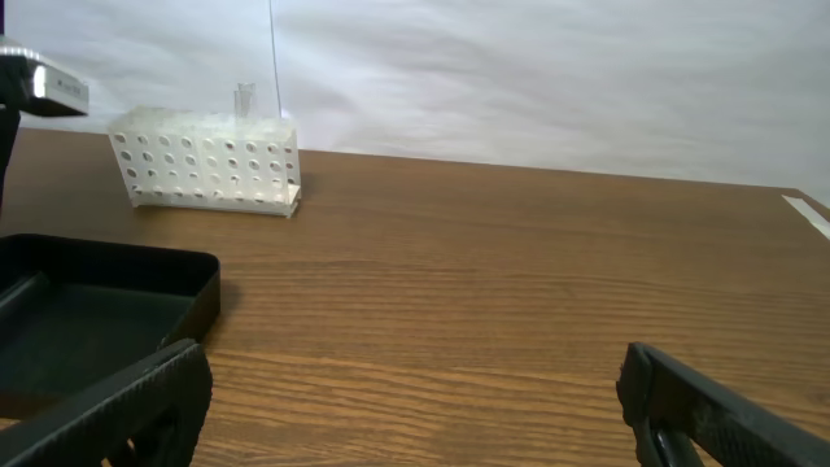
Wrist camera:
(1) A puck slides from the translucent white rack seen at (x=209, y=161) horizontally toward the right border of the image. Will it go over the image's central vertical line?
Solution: Yes
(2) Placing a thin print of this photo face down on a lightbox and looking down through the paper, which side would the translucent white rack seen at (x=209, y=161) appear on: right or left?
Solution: Right
